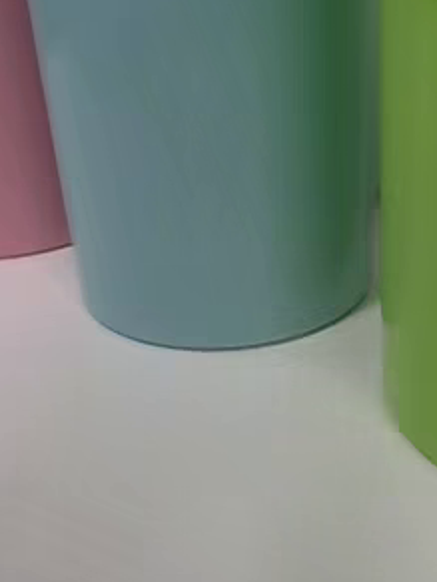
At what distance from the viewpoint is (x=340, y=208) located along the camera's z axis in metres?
0.337

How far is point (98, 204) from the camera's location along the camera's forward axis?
0.339 metres

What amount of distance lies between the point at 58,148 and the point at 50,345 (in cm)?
9.0

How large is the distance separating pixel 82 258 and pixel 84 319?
0.032 meters

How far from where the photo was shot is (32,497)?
274 mm

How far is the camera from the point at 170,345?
13.94 inches

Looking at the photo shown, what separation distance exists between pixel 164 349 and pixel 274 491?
4.15 inches

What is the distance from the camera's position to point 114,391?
0.328 metres

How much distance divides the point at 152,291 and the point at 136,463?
84mm

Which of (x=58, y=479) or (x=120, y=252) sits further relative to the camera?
(x=120, y=252)

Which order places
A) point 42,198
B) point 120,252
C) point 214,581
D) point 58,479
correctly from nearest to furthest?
point 214,581
point 58,479
point 120,252
point 42,198

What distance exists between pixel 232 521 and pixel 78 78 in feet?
0.590

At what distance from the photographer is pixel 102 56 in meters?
0.300

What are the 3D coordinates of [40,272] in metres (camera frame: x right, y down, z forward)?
(-0.098, -0.011, 0.437)

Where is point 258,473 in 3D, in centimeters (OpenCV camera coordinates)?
(1.4, 6.3, 27.7)

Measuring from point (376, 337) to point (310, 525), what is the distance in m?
0.119

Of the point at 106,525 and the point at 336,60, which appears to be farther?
the point at 336,60

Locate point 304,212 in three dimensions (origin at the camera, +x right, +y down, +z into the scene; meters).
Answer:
(0.036, -0.033, 0.326)

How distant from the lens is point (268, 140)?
306 millimetres

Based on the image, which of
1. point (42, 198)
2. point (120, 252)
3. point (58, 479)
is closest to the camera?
point (58, 479)

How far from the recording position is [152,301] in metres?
0.346

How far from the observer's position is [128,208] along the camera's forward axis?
0.328m
